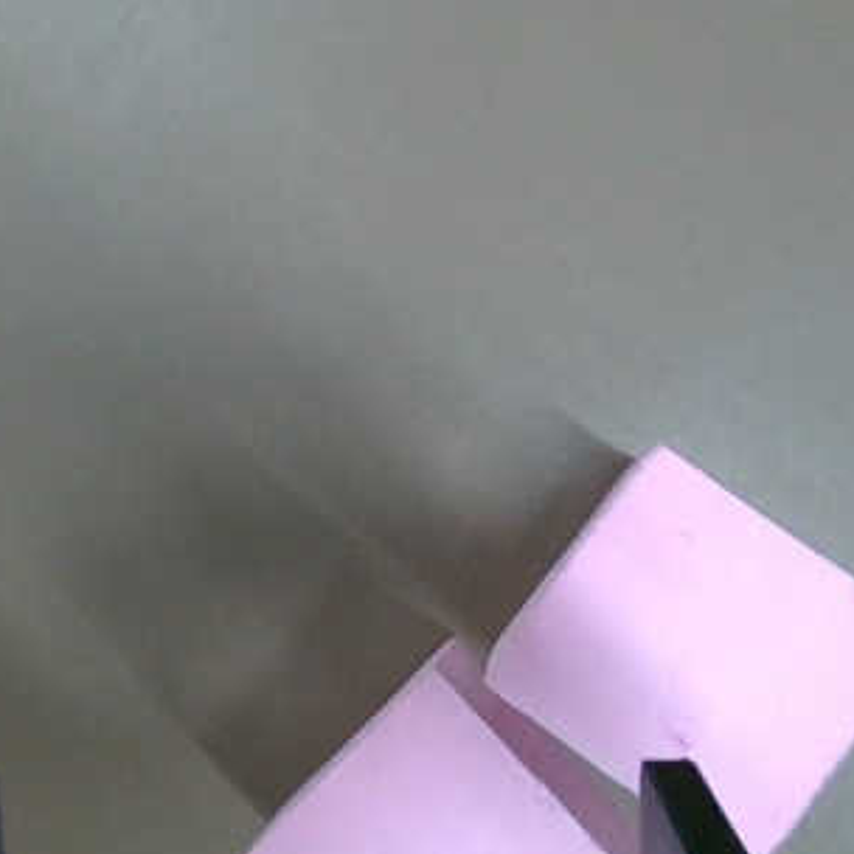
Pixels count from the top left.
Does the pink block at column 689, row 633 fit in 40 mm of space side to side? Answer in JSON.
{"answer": false}
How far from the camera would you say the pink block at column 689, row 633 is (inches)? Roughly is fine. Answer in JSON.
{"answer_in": 8}
